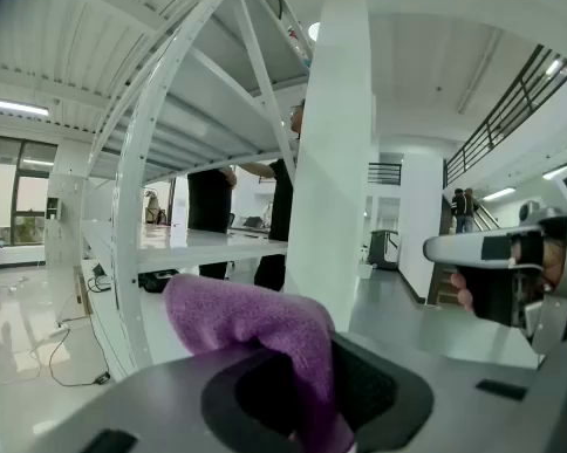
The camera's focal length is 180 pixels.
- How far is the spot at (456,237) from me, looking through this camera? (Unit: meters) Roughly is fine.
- 0.11 m
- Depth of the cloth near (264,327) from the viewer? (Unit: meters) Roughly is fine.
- 0.08 m
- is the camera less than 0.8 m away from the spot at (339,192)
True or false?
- true
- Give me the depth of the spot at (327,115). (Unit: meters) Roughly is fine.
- 0.53 m
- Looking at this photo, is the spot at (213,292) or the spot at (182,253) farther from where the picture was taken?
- the spot at (182,253)
